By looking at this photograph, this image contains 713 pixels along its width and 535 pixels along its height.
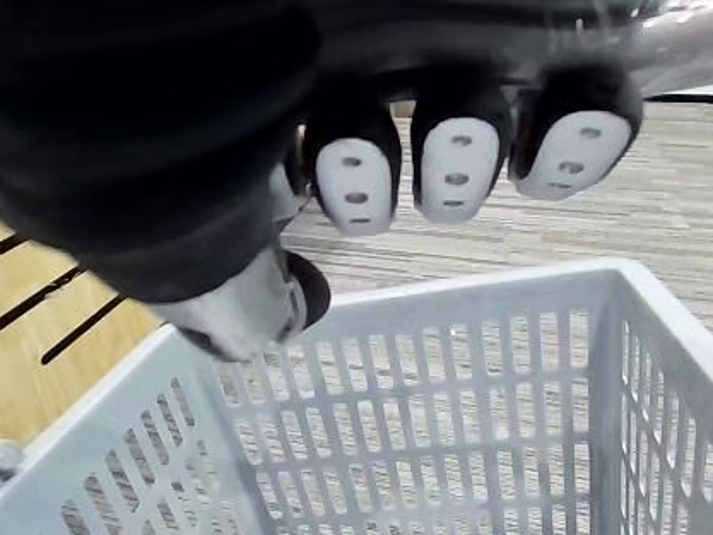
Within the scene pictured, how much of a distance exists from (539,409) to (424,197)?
23.3 cm

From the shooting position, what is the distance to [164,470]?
0.858 feet

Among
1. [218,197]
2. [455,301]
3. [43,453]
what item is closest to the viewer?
[218,197]

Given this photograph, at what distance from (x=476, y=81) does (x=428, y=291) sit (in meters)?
0.205

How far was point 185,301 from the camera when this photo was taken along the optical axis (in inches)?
3.04

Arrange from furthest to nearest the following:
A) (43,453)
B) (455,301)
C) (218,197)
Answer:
1. (455,301)
2. (43,453)
3. (218,197)

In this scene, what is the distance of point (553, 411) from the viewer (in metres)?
0.286

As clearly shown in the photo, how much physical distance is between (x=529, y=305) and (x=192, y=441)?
0.630ft

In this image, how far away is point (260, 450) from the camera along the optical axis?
1.044 ft

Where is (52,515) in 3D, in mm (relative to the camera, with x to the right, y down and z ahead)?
(-114, 92, 201)

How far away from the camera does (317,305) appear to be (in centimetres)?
11.7

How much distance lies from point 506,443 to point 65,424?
222 millimetres

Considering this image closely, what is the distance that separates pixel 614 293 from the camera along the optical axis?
0.813 feet

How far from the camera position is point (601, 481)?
11.45 inches

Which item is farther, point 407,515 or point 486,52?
point 407,515

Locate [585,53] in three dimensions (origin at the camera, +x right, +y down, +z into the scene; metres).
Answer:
(0.032, -0.030, 0.071)

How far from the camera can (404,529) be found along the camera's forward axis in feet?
1.070

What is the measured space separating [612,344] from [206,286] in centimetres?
23.7

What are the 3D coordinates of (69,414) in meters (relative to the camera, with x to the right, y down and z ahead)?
(-0.120, 0.061, 0.222)

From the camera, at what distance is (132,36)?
4.9cm

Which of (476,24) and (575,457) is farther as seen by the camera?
(575,457)

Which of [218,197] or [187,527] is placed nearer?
[218,197]

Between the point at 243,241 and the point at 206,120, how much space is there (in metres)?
0.021
